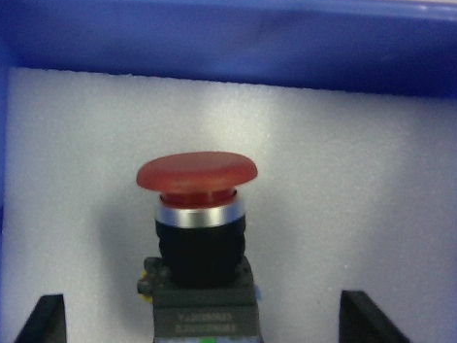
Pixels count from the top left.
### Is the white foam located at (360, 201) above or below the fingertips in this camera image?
above

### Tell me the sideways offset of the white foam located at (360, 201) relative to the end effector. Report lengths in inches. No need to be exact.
2 inches right

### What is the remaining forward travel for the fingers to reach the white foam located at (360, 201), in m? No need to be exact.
~0.01 metres

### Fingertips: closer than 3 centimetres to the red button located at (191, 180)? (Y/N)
N

